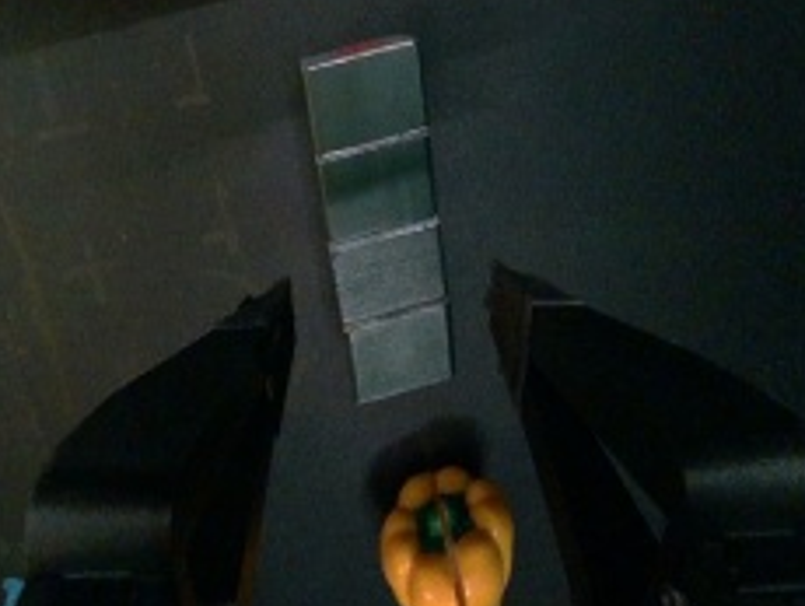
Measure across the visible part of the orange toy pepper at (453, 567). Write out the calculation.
Actual size ≈ 5.0 cm
Edges: (379, 553), (509, 579)
Size in the image = √((509 - 379)² + (579 - 553)²) = 133 px
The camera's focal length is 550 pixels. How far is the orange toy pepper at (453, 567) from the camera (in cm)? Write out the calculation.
Distance = focal length · actual size / size in the image = 550 · 5.0 / 133 = 20.7 cm
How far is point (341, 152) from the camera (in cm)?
17.2
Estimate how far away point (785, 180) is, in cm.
23.4
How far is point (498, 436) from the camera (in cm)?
24.3
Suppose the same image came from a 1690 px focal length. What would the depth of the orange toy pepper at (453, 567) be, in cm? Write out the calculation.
Distance = focal length · actual size / size in the image = 1690 · 5.0 / 133 = 63.5 cm
